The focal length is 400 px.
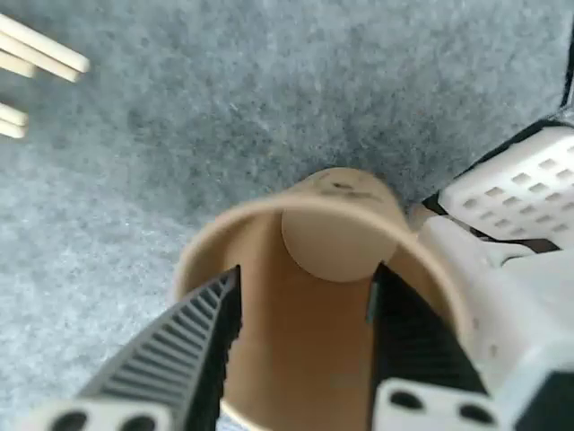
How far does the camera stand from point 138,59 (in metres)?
0.155

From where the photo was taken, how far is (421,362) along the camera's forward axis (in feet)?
0.286

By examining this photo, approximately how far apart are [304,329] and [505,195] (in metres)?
0.095

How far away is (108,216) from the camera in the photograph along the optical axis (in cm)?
18.3

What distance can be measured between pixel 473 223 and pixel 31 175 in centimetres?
18.8

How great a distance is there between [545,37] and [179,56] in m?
0.138

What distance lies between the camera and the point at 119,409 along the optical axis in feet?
0.237

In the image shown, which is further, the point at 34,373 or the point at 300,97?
the point at 34,373

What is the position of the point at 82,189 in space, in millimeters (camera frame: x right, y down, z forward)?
(-89, -12, 178)

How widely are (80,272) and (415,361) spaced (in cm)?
16.8

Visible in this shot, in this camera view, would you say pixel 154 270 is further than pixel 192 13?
Yes

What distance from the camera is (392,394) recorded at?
0.246 feet

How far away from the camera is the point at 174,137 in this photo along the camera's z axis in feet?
0.550

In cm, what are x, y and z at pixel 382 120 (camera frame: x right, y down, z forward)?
(3.9, -3.9, 16.4)

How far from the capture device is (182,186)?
0.177 meters

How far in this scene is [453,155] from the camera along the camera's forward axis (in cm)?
17.0

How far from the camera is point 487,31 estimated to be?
0.494 ft

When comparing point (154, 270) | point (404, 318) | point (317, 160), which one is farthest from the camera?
point (154, 270)

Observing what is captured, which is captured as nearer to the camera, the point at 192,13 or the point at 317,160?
the point at 192,13

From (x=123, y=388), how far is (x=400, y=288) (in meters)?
0.074

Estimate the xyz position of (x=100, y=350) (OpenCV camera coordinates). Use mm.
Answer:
(-99, 71, 218)

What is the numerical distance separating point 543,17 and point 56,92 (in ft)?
0.613

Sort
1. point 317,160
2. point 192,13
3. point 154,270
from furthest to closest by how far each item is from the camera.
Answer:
point 154,270 → point 317,160 → point 192,13
